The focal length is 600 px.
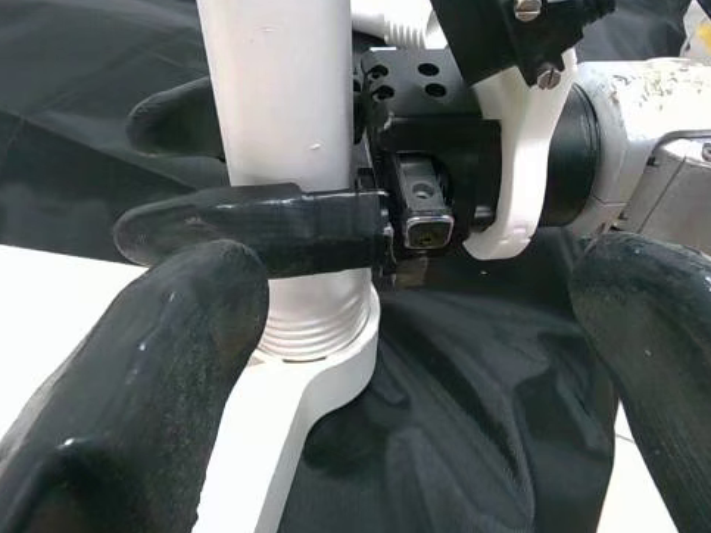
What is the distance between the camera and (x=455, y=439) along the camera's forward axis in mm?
213

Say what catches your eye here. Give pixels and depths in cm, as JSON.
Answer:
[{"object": "socket", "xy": [337, 377], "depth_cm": 20.7}]

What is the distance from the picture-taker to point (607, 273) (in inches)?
3.50

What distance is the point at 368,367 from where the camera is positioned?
217 millimetres

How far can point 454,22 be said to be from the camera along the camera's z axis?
0.12m

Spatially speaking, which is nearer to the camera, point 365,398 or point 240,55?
point 240,55

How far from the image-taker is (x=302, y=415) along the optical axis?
0.20m

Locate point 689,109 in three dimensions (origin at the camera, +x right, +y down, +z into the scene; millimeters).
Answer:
(96, -45, 165)

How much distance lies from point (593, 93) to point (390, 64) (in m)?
0.06

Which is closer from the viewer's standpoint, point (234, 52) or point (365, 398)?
point (234, 52)

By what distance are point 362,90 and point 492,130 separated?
3.8 centimetres

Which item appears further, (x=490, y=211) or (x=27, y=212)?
(x=27, y=212)

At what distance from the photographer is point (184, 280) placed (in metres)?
0.08

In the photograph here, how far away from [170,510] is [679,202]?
162mm

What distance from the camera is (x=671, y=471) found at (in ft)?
0.24

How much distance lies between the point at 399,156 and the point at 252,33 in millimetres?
49

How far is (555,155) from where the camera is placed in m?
0.17

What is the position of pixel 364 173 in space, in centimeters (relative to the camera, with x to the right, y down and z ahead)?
(0.3, -2.6, 16.2)
